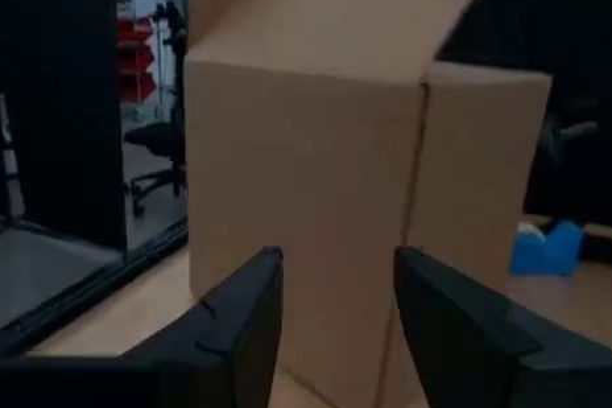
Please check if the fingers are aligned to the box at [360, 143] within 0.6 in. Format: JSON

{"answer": false}

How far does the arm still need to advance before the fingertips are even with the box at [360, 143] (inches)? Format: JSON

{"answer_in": 6.1}

